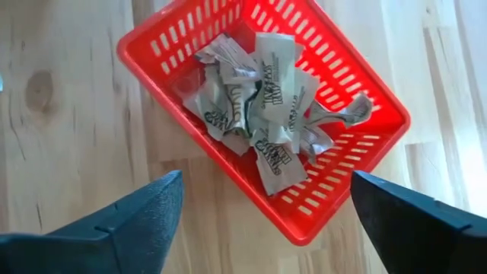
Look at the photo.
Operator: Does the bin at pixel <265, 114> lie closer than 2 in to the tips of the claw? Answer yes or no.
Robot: no
